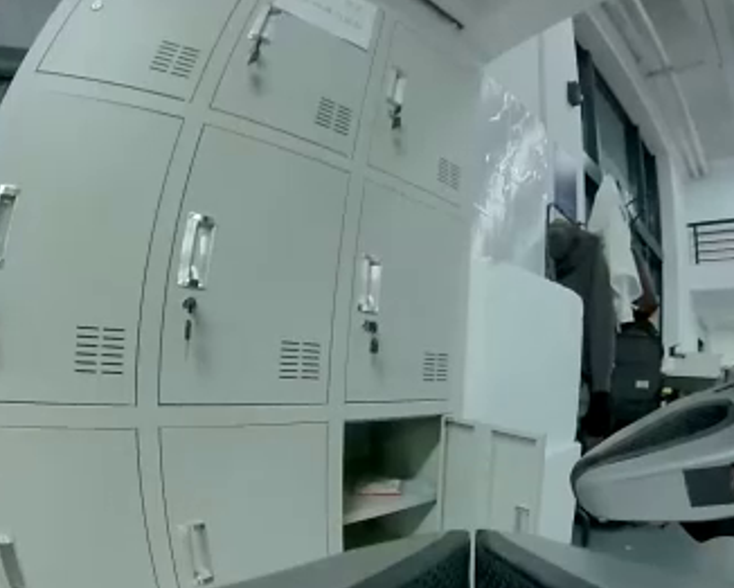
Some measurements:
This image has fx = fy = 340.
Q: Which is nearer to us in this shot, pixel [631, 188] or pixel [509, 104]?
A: pixel [509, 104]
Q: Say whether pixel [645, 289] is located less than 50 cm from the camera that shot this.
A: no
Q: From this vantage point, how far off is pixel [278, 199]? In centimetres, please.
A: 61
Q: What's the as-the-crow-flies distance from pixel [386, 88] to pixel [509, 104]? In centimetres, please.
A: 62
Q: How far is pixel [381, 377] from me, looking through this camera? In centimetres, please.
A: 67
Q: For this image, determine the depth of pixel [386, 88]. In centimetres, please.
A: 76
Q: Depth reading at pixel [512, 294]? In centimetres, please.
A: 82
